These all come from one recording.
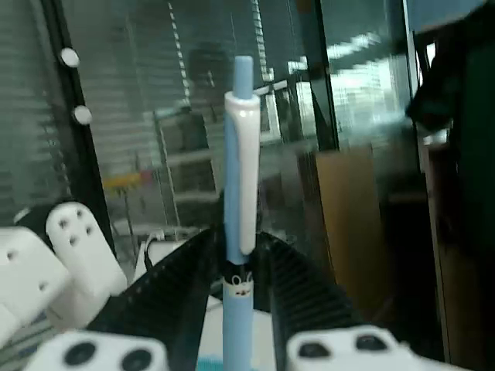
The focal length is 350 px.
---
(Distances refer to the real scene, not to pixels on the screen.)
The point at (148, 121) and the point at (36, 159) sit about 10.5 in from each other.
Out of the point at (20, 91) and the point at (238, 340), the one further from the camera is the point at (20, 91).
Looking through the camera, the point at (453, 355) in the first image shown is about 50.4 in away.
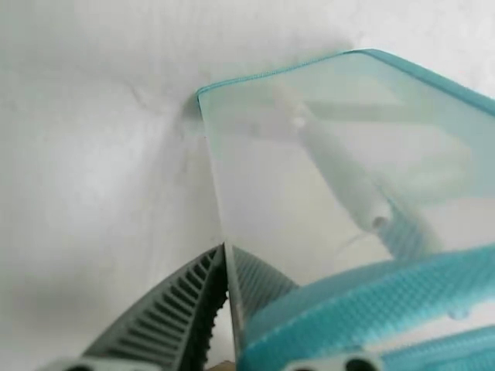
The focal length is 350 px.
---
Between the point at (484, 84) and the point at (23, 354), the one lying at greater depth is the point at (23, 354).
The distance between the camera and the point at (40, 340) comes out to 11.2 in.
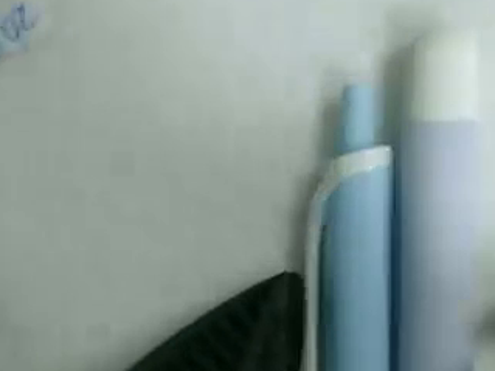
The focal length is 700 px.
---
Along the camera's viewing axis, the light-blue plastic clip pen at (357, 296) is 5.0 in out.
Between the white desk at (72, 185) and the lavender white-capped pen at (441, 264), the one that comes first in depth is the lavender white-capped pen.
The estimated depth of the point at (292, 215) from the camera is 5.5 in.
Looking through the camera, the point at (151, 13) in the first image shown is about 35.0 in away.
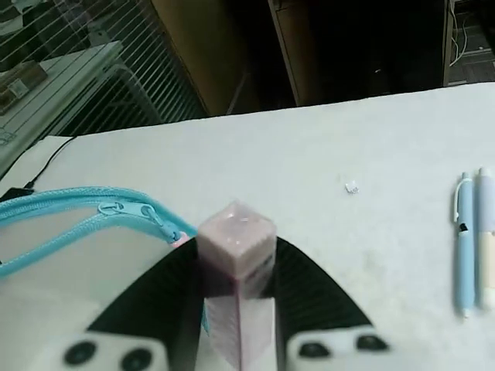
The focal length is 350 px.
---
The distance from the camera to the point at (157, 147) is 21.9 in.
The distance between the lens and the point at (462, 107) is 16.1 in.
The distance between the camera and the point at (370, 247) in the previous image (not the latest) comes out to 5.0 in.
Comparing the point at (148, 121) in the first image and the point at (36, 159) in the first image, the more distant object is the point at (148, 121) in the first image.
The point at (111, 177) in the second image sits 10.1 in from the camera.
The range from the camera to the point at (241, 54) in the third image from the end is 9.3 in.
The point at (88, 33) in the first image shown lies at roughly 30.6 in from the camera.
